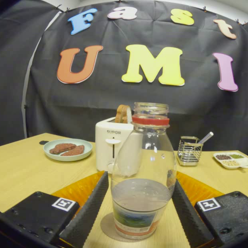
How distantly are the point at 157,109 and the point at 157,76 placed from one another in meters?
0.619

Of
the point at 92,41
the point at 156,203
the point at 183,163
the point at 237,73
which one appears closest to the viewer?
the point at 156,203

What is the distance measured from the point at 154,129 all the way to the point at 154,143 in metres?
0.013

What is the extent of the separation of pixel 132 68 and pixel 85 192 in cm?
70.3

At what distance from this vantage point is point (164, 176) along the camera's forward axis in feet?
0.321

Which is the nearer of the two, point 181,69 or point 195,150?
point 195,150

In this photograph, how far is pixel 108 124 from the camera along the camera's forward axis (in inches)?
13.04

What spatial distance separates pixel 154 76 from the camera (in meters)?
0.639

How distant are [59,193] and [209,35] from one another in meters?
1.074

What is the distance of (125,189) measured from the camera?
102mm

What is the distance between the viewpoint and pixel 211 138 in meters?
0.605

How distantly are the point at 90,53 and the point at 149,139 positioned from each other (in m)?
0.826

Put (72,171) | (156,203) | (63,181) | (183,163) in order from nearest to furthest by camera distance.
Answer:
(156,203), (63,181), (72,171), (183,163)

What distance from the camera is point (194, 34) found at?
56.1cm

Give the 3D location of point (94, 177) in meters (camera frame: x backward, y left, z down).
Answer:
(-0.129, 0.034, 0.066)

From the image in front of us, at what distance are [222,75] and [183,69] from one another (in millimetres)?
254

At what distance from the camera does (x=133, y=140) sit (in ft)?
0.360

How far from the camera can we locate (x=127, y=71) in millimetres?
663

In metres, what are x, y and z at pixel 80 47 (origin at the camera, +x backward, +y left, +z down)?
(-0.709, 0.317, -0.590)

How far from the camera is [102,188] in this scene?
11.9cm

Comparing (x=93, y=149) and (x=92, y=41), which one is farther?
(x=92, y=41)

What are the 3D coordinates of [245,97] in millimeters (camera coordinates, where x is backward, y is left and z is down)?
(-528, -750, -196)
